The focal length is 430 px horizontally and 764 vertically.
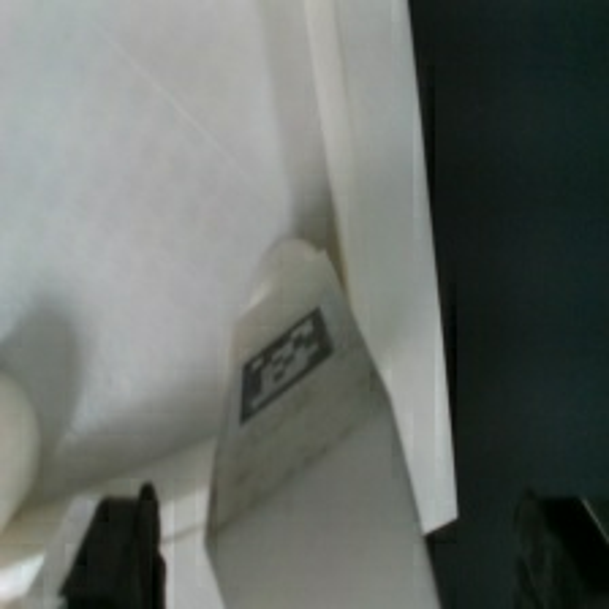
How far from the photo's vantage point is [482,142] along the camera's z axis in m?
0.156

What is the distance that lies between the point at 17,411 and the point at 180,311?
59 millimetres

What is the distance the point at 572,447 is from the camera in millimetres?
175

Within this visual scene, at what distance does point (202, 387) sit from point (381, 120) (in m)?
0.084

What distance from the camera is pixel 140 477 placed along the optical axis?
0.518ft

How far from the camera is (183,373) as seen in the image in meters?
0.157

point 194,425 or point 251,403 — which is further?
point 194,425

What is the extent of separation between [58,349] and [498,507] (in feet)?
0.564

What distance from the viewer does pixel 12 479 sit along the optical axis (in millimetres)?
141

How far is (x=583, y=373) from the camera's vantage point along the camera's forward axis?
171 mm

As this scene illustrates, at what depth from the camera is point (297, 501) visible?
65 millimetres

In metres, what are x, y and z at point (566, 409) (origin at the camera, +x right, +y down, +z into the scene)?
(0.103, 0.025, 0.172)

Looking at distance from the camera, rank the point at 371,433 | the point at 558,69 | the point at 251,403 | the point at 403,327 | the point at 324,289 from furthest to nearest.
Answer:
the point at 558,69
the point at 403,327
the point at 324,289
the point at 251,403
the point at 371,433

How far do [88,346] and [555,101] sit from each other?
6.91 inches

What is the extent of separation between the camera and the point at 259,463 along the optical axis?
71 mm

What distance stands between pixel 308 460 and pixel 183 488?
0.091 m

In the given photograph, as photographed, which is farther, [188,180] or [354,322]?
[188,180]

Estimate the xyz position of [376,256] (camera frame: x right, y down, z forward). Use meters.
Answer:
(0.021, -0.007, 0.131)

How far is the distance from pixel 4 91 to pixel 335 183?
0.364ft

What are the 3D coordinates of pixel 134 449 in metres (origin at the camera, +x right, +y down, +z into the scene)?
(-0.065, 0.031, 0.160)

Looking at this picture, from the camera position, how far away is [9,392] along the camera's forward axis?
15.0 cm

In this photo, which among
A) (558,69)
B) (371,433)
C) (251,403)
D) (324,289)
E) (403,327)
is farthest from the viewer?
(558,69)
